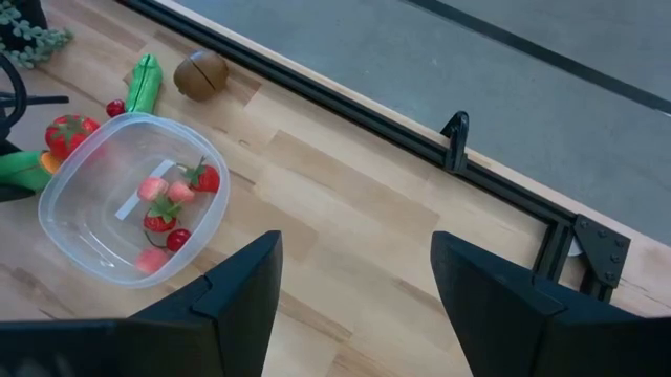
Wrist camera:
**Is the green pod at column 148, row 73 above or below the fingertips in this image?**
above

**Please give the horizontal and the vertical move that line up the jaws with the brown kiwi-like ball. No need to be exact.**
167 mm left, 43 mm up

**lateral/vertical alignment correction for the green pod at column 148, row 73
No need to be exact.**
241 mm left, 42 mm up

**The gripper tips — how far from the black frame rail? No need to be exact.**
382 mm

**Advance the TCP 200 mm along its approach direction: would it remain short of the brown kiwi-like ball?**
yes

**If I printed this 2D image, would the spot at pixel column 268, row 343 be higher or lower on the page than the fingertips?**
lower

